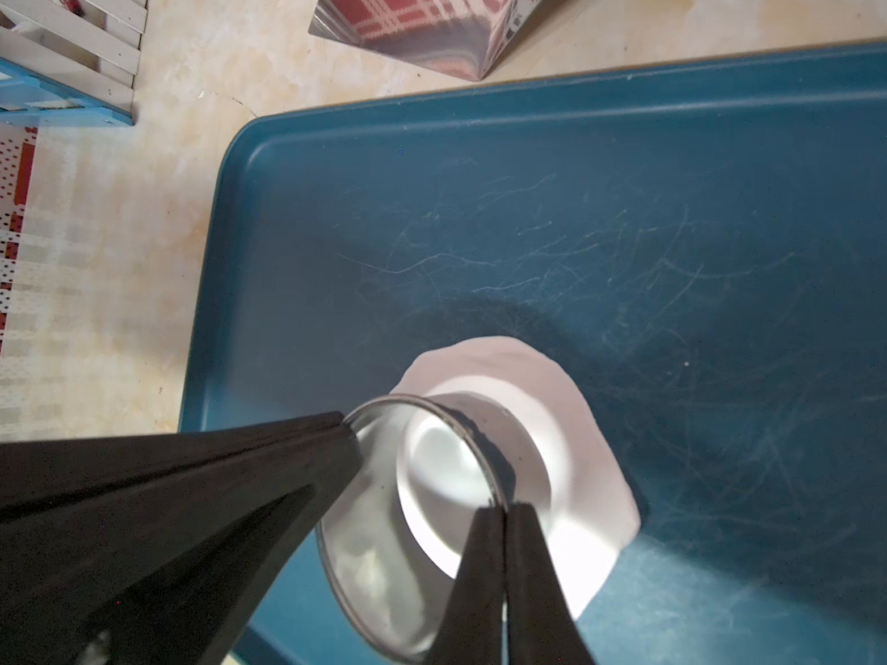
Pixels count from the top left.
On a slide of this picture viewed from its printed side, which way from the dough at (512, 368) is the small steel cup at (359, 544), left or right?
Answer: left
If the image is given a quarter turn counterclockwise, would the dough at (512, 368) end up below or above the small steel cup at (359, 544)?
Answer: above
